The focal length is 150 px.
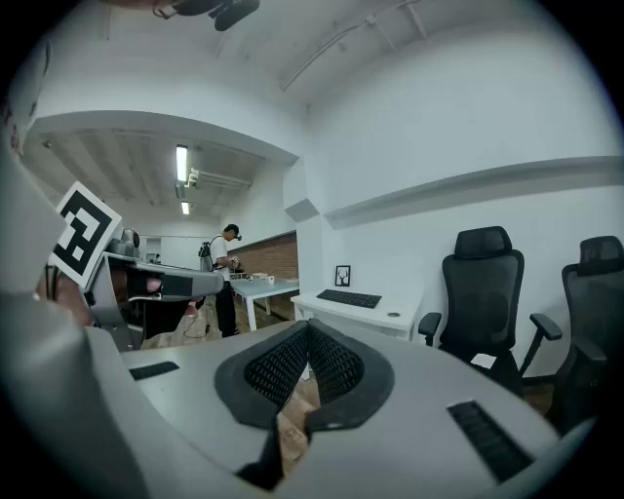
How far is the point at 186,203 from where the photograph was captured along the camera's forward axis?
11.239ft

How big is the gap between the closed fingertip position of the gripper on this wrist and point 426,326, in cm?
72.9

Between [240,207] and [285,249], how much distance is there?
2.134 m

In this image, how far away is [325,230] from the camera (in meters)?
1.422

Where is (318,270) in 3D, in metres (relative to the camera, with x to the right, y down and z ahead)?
(0.063, 0.232, 1.412)

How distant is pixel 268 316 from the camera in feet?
7.926

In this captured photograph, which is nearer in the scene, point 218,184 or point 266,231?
point 266,231

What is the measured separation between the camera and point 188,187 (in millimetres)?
2781

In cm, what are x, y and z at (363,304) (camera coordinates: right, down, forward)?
(29.0, 32.9, 77.7)

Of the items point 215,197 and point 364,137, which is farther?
point 215,197

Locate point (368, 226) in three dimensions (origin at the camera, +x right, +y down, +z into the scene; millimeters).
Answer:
(494, -176, 1241)

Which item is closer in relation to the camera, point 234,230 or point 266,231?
point 234,230

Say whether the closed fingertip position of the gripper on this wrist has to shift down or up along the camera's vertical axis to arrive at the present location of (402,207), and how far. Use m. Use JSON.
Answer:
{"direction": "up", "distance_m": 0.360}

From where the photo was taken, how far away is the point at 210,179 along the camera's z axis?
8.135 ft

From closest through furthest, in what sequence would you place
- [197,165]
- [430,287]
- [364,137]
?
[430,287] → [364,137] → [197,165]

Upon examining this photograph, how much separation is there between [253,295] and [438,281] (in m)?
1.541

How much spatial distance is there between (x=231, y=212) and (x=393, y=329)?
4.633 metres

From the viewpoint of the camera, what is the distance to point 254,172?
2.864 meters

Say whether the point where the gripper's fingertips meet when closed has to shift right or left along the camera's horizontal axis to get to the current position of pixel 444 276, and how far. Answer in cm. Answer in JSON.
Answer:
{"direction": "right", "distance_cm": 84.4}

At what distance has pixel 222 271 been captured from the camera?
1.732 m

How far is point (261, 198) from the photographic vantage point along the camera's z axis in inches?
99.98

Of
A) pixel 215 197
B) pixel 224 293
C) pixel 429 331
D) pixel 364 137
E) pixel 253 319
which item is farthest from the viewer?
pixel 215 197

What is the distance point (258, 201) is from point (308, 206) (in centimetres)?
163.8

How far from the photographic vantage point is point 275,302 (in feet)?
7.823

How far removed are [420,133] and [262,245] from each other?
2.720 meters

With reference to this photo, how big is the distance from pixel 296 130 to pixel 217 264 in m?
1.909

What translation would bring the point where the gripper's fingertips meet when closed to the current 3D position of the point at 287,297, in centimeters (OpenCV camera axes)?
(-36.5, 71.8, 202.5)
